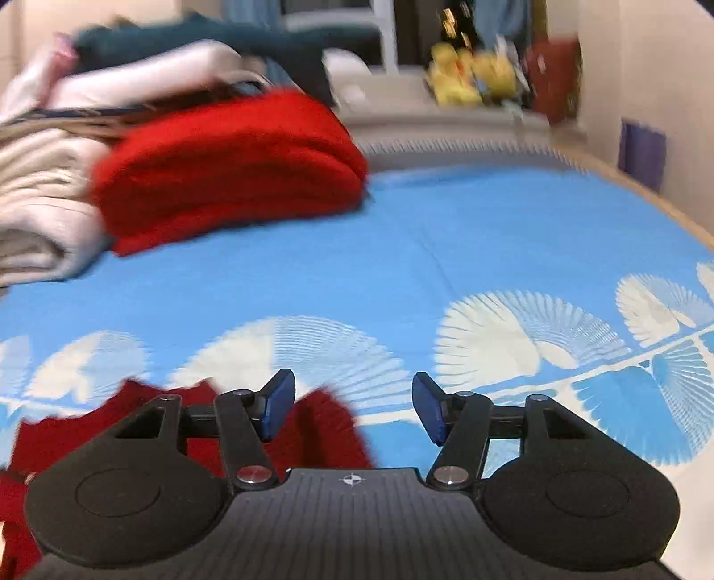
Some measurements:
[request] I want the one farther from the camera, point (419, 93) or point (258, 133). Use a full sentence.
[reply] Measured from the camera, the farther of point (419, 93) and point (258, 133) is point (419, 93).
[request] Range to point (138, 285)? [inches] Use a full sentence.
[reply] The depth of point (138, 285) is 21.6 in.
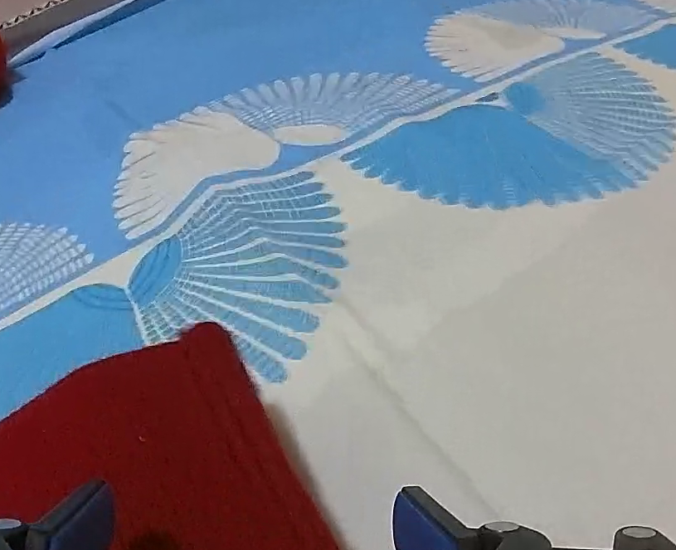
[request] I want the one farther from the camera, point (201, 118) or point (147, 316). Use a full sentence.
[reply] Measured from the camera, the farther of point (201, 118) and point (147, 316) is point (201, 118).
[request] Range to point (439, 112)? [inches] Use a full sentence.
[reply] The depth of point (439, 112) is 17.9 in.
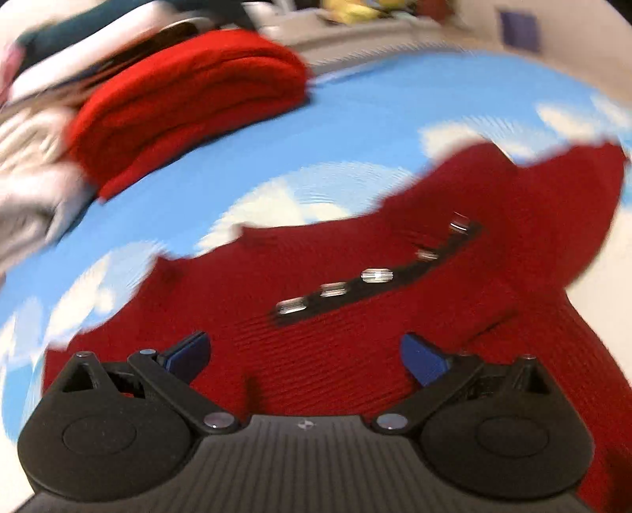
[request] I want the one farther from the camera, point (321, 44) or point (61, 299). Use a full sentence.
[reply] Measured from the camera, the farther of point (321, 44) and point (61, 299) is point (321, 44).
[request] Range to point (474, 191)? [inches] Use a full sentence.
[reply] The depth of point (474, 191) is 8.4 in.
